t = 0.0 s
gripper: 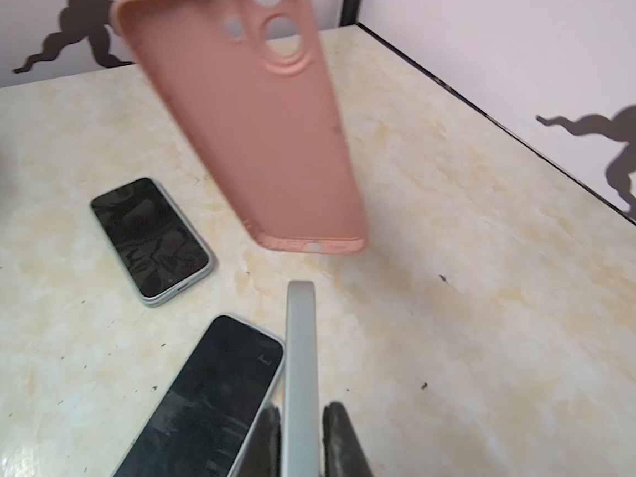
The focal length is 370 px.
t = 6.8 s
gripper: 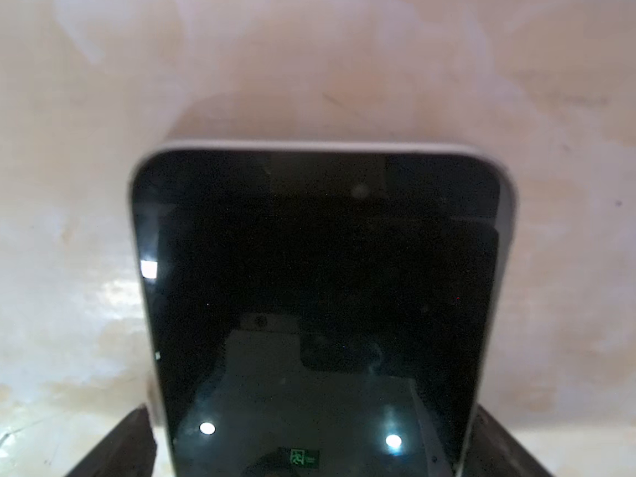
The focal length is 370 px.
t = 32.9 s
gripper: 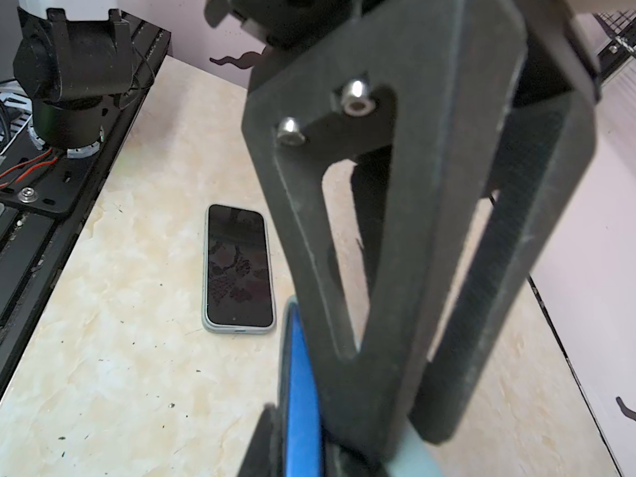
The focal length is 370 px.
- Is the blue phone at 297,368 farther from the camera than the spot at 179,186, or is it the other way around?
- The spot at 179,186, by depth.
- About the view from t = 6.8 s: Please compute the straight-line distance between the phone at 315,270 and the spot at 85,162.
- ~2.0 inches
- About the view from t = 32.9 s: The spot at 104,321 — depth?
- 12.8 inches or so.
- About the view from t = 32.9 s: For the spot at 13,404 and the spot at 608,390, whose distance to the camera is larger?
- It would be the spot at 608,390.
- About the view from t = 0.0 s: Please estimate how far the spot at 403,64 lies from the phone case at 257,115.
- I'd say 24.6 inches.
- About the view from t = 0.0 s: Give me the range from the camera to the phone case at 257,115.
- 6.4 inches from the camera.
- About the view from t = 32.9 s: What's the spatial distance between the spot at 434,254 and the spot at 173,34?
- Looks like 28.5 inches.
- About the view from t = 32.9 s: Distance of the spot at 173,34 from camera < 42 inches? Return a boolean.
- True
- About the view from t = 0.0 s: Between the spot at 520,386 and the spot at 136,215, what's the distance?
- They're about 15.8 inches apart.
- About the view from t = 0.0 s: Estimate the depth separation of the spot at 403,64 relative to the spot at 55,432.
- Roughly 16.7 inches farther from the camera.
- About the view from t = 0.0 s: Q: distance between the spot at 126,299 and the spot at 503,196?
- The distance is about 18.4 inches.
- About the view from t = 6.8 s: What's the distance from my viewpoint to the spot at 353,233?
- 2.8 inches or so.
